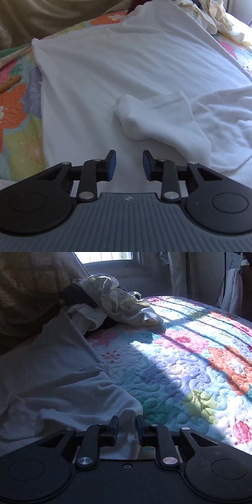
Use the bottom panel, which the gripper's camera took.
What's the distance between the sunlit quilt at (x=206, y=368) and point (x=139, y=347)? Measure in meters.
Roughly 0.177 meters
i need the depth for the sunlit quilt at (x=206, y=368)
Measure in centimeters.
Roughly 28.7 centimeters
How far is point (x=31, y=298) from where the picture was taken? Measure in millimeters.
Roughly 648 millimeters
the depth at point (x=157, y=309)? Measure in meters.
Roughly 0.656 meters
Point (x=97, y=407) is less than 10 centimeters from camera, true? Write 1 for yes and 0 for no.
0
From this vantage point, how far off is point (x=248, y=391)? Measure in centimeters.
Roughly 22.3 centimeters
